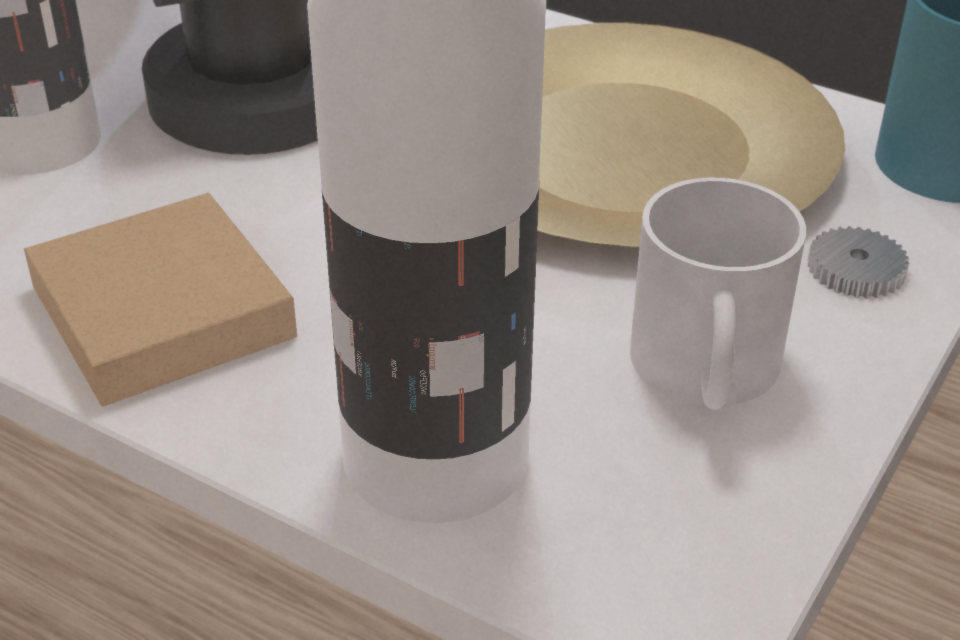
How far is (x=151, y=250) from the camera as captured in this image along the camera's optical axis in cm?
74.0

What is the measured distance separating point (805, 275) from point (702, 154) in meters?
0.125

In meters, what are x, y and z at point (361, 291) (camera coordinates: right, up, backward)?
(-0.047, 0.011, -0.556)

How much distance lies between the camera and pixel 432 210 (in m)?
0.521

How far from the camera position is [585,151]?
862 mm

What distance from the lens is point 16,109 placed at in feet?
2.683

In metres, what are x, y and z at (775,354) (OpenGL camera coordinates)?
(0.145, -0.017, -0.685)

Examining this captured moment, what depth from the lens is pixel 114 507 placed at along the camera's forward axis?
171.8 centimetres

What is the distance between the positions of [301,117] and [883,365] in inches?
14.80

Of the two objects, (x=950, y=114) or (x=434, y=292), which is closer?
(x=434, y=292)

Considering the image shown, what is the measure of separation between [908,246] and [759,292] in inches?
7.41

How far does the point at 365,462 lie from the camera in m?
0.621

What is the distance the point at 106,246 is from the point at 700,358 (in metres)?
0.318

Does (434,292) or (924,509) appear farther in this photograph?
(924,509)

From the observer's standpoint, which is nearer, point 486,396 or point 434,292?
point 434,292

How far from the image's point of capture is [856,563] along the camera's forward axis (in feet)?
5.429

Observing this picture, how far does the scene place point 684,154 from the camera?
2.823 ft
